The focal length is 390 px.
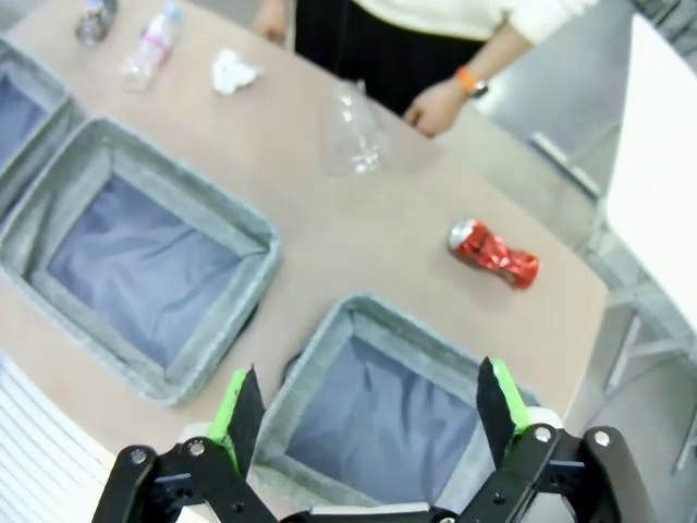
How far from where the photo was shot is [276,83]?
54.0 centimetres

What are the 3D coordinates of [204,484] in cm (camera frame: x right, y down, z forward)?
(-3.5, 5.1, 8.3)

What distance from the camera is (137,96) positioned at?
49.0cm

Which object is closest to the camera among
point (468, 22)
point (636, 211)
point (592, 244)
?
point (468, 22)

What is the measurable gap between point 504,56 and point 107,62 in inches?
23.91

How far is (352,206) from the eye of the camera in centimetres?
51.4

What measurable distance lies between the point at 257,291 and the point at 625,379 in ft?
6.476

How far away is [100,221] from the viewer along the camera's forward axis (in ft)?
1.410

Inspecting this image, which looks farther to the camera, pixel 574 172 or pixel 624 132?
pixel 574 172

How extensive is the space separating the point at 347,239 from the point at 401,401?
21.0cm

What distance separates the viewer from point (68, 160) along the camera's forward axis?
1.257 feet

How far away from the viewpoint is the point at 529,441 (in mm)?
89

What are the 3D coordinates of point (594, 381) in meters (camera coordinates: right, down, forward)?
(1.141, 0.505, 1.559)

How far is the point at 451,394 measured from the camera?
47.0 cm

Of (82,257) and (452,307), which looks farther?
(452,307)

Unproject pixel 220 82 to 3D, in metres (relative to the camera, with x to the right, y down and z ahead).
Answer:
(-0.179, -0.268, 0.501)

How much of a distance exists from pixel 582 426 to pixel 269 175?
1716mm

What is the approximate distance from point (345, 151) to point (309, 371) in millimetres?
292

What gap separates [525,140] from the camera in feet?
6.246

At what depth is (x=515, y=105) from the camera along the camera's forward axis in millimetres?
1925

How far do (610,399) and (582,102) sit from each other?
4.948 ft

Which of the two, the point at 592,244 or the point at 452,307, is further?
the point at 592,244

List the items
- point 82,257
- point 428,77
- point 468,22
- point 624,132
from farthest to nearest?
1. point 624,132
2. point 428,77
3. point 468,22
4. point 82,257
